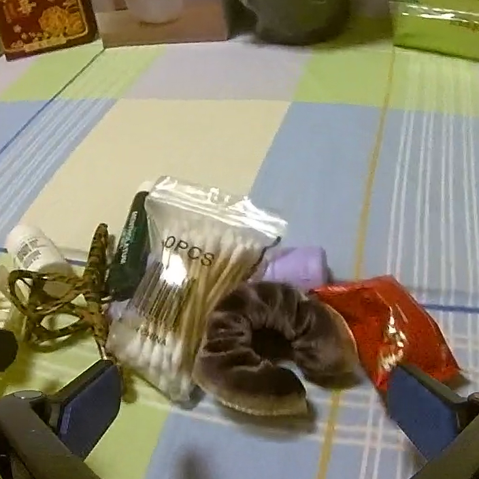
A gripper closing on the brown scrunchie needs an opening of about 2.3 in.
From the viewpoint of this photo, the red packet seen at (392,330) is 7.4 in away.
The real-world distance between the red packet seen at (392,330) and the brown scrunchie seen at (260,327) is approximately 2.0 in.
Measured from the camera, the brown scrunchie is 7.7 in away.
